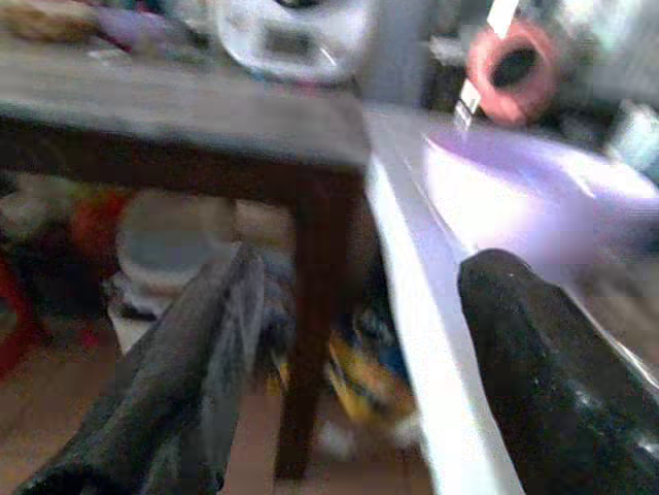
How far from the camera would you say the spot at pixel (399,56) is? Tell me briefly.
That's 96.3 cm.
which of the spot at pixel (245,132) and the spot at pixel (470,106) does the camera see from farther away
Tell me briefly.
That's the spot at pixel (470,106).
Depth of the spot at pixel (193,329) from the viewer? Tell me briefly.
6.5 cm.
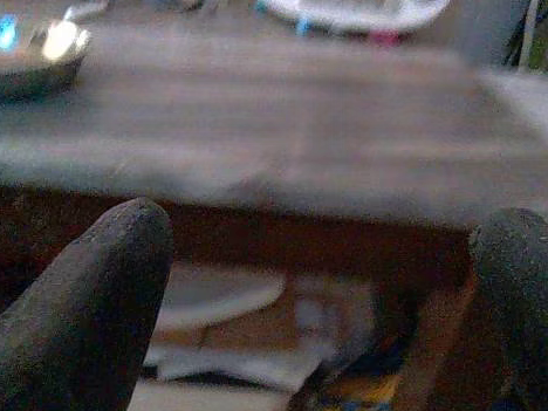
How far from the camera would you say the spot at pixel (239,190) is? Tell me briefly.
That's 26.9 cm.
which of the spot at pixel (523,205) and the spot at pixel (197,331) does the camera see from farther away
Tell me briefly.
That's the spot at pixel (197,331).
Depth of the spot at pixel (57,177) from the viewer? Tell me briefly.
27.1 cm.
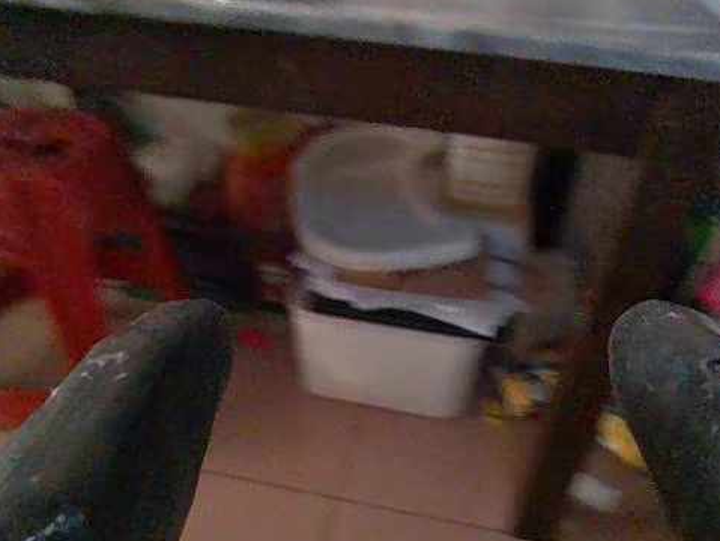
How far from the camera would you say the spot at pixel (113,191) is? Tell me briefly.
That's 87.5 cm.
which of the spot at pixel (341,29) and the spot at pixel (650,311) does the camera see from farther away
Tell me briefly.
That's the spot at pixel (341,29).
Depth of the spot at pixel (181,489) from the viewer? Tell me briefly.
7.6 cm.
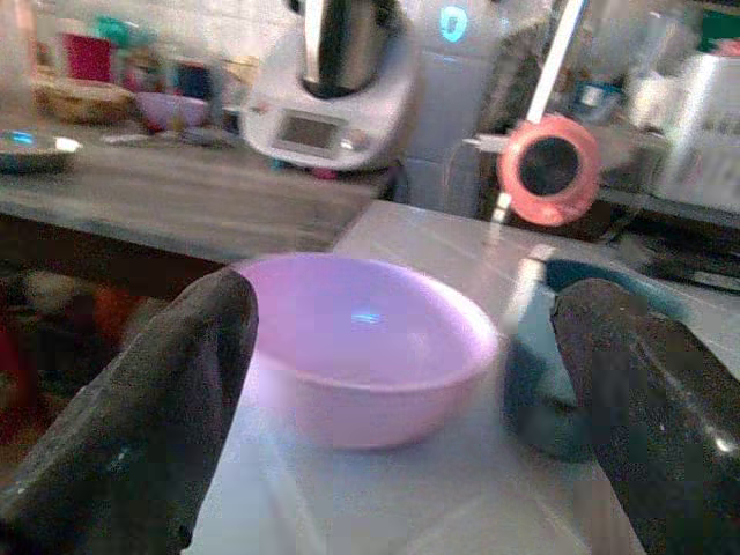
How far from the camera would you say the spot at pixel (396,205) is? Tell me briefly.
That's 72.7 cm.
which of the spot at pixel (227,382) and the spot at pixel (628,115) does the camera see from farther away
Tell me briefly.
That's the spot at pixel (628,115).
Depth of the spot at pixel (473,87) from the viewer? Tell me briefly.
91.0 cm.
